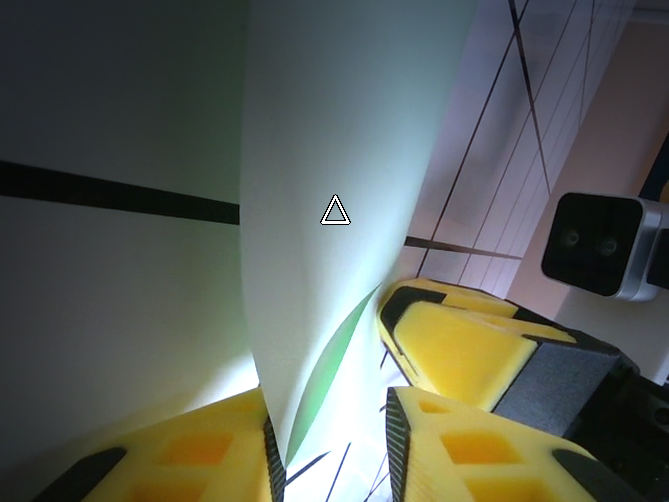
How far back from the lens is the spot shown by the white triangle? 87 mm
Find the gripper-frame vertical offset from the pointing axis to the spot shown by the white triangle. up 42 mm
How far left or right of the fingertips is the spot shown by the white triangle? left 1 mm
